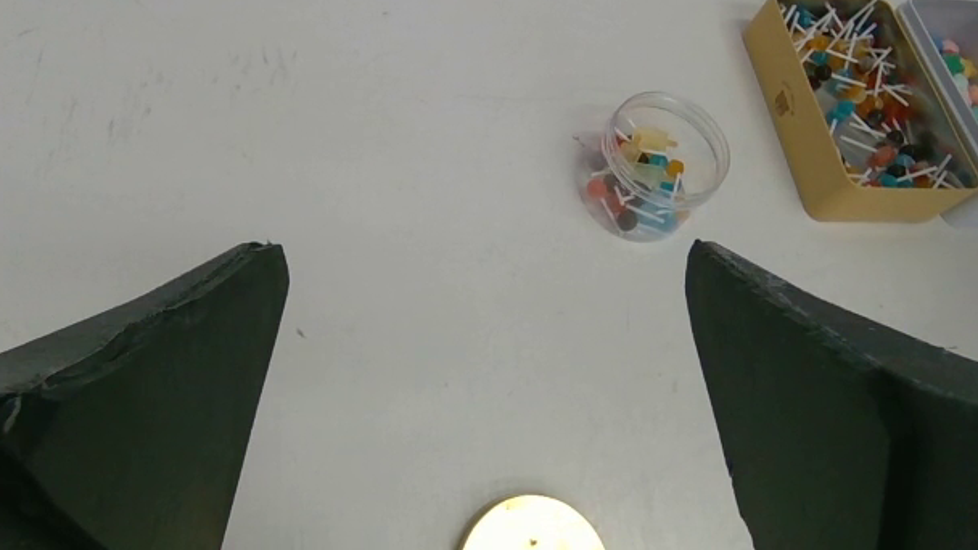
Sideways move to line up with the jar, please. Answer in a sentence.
Lining my fingers up with the jar takes a sideways move of 11.9 centimeters to the right.
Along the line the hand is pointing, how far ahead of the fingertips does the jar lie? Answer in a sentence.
Along the tool axis, the jar sits beyond the tool tip by 24.4 centimeters.
